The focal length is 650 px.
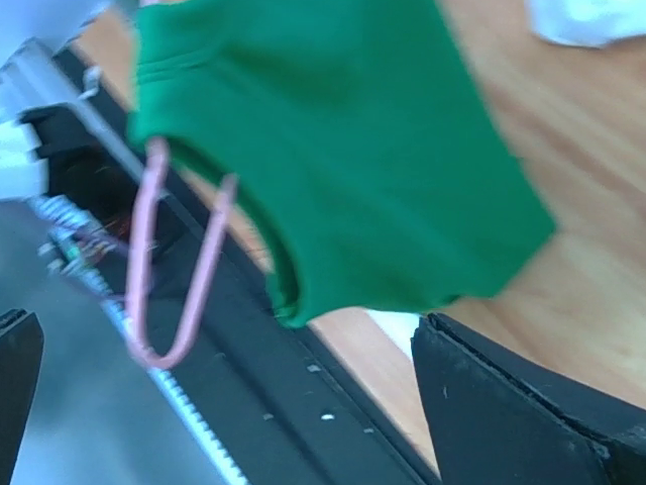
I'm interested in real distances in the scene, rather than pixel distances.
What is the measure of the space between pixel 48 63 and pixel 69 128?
267mm

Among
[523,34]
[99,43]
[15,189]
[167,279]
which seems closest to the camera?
[15,189]

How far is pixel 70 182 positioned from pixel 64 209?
127 mm

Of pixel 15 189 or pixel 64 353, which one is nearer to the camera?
pixel 15 189

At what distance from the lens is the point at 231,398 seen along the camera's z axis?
612mm

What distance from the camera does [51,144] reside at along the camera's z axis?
58.7cm

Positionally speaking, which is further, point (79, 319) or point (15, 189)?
point (79, 319)

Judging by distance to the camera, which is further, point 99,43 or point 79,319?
point 99,43

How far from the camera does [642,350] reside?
1.739 feet

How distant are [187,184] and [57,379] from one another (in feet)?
0.840

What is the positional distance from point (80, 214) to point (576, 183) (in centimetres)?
50.7

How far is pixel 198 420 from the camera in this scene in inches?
24.26

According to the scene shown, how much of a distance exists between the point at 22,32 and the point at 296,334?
0.594m

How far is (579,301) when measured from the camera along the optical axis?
0.551 meters

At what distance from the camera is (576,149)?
58.2cm

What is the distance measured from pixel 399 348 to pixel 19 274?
0.452 meters

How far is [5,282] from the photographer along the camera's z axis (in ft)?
2.411

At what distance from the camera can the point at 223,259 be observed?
2.151ft

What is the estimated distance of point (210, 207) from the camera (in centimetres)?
67.7

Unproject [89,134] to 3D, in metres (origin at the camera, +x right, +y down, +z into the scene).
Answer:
(-0.231, -0.106, 0.615)

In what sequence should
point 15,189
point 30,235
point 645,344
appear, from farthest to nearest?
1. point 30,235
2. point 15,189
3. point 645,344

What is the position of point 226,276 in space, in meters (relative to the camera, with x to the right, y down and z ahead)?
(-0.098, 0.034, 0.649)

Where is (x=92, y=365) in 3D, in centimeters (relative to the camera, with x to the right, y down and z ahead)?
(-24.6, 13.1, 66.8)
